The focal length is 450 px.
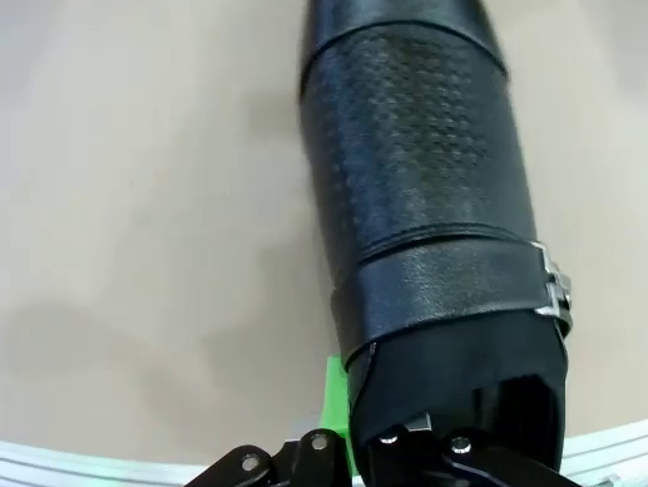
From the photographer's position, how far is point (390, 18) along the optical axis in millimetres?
129

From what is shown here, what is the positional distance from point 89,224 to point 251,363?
0.327 ft

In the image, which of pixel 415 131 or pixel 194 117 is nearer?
pixel 415 131

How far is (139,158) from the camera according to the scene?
18.5cm

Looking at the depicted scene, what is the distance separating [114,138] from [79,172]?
0.92 inches

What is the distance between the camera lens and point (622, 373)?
22.5 centimetres

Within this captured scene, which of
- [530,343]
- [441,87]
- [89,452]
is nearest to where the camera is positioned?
[530,343]

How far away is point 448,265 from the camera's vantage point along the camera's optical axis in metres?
0.107

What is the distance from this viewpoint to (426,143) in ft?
0.393

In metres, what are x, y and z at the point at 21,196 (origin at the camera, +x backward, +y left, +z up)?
(-0.185, 0.146, 0.023)

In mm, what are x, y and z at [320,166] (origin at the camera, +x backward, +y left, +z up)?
(-136, 1, 23)

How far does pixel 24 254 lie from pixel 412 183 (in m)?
0.188

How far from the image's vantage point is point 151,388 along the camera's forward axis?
209 millimetres

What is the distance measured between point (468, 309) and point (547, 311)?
26 millimetres

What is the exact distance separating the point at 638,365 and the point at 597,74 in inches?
6.87

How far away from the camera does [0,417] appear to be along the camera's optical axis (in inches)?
8.26

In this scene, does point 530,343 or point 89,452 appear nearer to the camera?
point 530,343

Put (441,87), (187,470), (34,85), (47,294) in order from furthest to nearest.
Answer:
1. (187,470)
2. (47,294)
3. (34,85)
4. (441,87)

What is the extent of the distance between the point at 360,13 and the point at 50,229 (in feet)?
0.542

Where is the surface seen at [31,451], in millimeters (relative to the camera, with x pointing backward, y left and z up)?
(-373, 311, -213)

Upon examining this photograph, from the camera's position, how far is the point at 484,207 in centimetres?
11.6

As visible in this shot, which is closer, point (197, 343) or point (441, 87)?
point (441, 87)

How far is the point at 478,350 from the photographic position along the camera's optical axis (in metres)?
0.101
